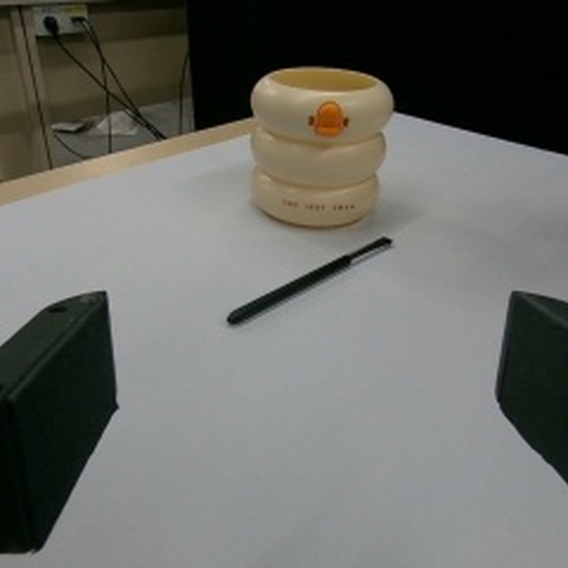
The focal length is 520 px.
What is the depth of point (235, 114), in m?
1.323
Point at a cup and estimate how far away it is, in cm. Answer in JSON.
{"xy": [323, 107], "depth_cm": 33.3}
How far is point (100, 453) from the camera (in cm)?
21.5
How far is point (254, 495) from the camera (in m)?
0.201
